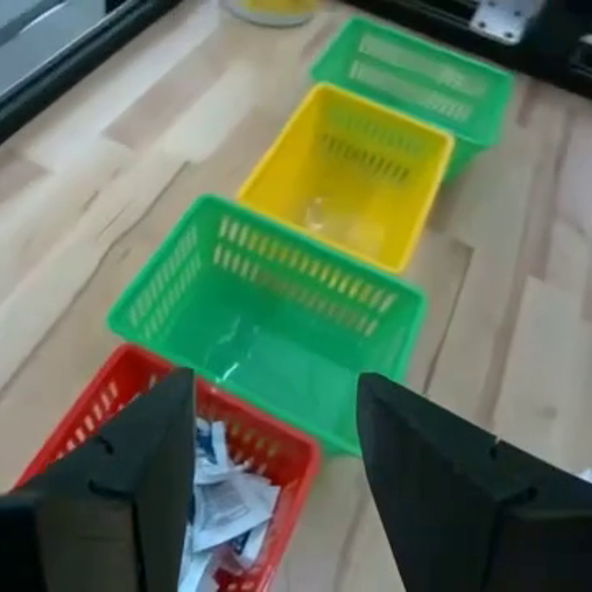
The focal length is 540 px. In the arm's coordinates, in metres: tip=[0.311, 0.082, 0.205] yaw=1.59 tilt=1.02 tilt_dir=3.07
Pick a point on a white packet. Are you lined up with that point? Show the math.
White packet: pixel (232, 510)
Spot straight below the gripper: (207, 563)
Gap right in the picture ≈ 0.010 m
Gap up in the picture ≈ 0.022 m
Picture right, in the arm's axes = (cos(yaw), sin(yaw)) = (cos(1.59), sin(1.59)) = (-0.019, 1.000)
Picture up, in the arm's axes = (-sin(yaw), cos(yaw)) = (-1.000, -0.019)
Move = gap right × picture right + gap up × picture up = 0.010 × (-0.019, 1.000) + 0.022 × (-1.000, -0.019) = (-0.022, 0.010) m
Target = tip + move = (0.311, 0.082) + (-0.022, 0.010) = (0.289, 0.092) m
Length of the move = √((-0.022)² + 0.010²) = 0.024 m
Lined up (within 0.02 m)? 0.024 ≥ 0.02, so no
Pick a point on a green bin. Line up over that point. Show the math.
Green bin: pixel (250, 303)
Spot straight below the gripper: (207, 563)
Gap right in the picture ≈ 0.026 m
Gap up in the picture ≈ 0.168 m
Picture right, in the arm's axes = (cos(yaw), sin(yaw)) = (cos(1.59), sin(1.59)) = (-0.019, 1.000)
Picture up, in the arm's axes = (-sin(yaw), cos(yaw)) = (-1.000, -0.019)
Move = gap right × picture right + gap up × picture up = 0.026 × (-0.019, 1.000) + 0.168 × (-1.000, -0.019) = (-0.168, 0.023) m
Target = tip + move = (0.311, 0.082) + (-0.168, 0.023) = (0.143, 0.105) m
Length of the move = √((-0.168)² + 0.023²) = 0.170 m
Lined up already (within 0.02 m)? 0.170 ≥ 0.02, so no
